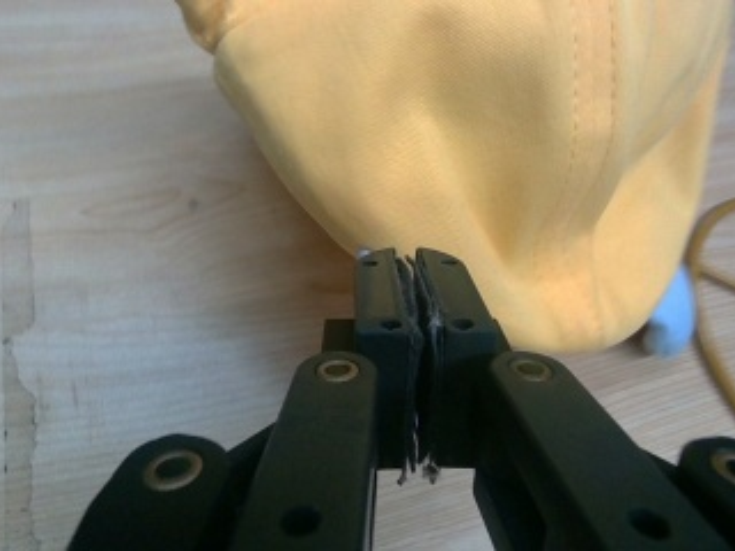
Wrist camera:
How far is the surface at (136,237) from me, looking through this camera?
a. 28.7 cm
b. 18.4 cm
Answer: b. 18.4 cm
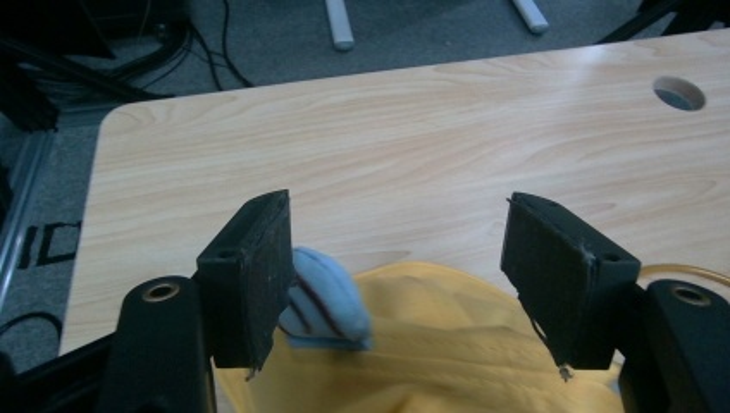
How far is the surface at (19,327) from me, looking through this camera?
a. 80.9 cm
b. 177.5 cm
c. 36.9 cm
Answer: a. 80.9 cm
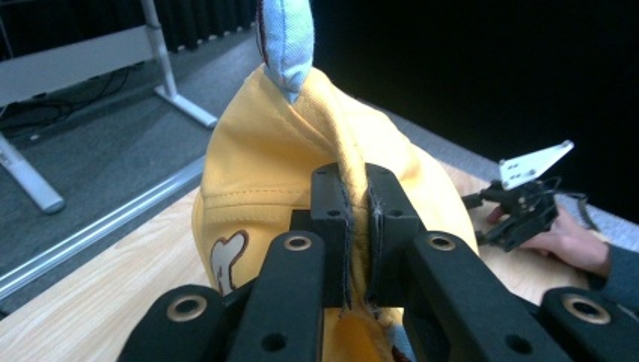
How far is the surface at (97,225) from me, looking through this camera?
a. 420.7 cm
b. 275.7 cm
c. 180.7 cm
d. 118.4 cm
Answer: d. 118.4 cm
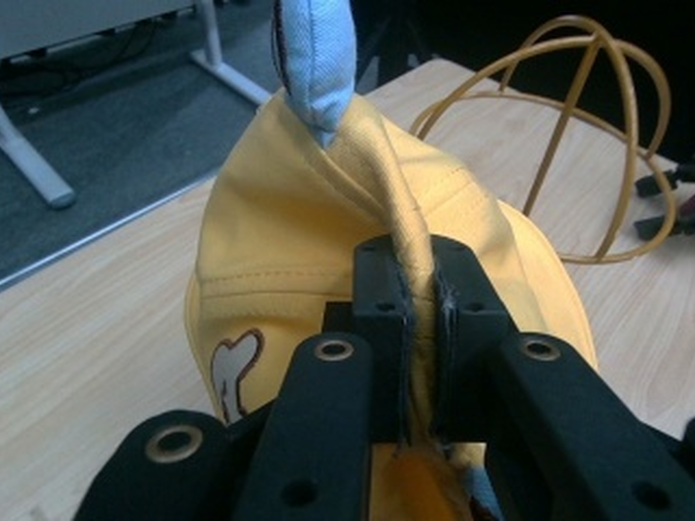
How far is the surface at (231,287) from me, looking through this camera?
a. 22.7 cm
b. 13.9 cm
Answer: b. 13.9 cm
